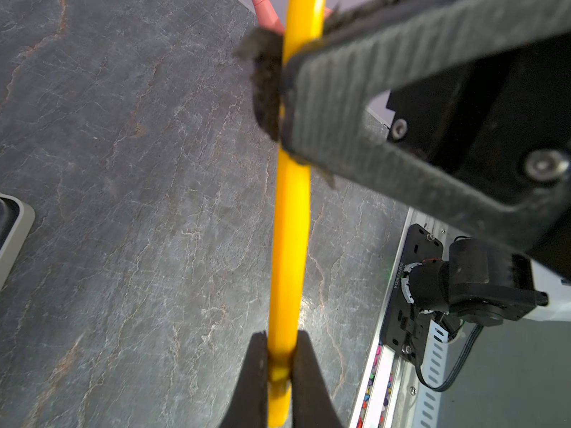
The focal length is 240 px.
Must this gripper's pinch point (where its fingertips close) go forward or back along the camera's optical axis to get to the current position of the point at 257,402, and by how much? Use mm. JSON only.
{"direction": "back", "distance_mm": 33}

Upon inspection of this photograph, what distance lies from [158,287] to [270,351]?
0.737 ft

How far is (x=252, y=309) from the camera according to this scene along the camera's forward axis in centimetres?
28.4

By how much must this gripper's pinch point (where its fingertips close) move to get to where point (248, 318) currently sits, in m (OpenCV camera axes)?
(-0.038, 0.064, 0.184)

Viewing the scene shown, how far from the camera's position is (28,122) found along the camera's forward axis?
24.7cm

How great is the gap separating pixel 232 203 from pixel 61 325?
203mm

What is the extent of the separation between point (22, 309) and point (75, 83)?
24.0 centimetres

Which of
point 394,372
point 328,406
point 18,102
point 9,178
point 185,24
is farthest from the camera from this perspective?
point 185,24

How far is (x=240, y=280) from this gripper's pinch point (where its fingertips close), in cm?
20.1

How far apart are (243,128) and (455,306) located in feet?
1.177

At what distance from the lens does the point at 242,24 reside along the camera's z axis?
0.409 m

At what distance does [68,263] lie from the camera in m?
0.228

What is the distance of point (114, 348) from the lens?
22.4 cm

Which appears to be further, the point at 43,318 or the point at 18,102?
the point at 18,102

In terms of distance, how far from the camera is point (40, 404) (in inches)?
7.66

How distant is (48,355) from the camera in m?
0.205

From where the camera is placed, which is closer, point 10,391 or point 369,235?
point 10,391

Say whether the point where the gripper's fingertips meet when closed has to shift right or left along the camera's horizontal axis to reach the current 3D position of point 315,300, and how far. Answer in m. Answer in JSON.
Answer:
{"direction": "right", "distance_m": 0.043}

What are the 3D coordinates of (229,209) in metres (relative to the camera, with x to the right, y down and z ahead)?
(-0.074, -0.005, 0.308)

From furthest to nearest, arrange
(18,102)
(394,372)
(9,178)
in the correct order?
(394,372) → (18,102) → (9,178)

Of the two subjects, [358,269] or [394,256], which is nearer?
[358,269]

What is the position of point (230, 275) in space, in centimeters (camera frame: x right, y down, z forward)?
(-6.7, 6.9, 28.6)

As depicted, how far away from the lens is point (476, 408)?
1.193 ft

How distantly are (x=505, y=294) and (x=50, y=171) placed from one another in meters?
0.505

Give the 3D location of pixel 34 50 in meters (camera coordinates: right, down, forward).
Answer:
(-0.301, -0.184, 0.269)

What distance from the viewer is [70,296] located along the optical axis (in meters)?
0.222

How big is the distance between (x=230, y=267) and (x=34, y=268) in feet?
0.615
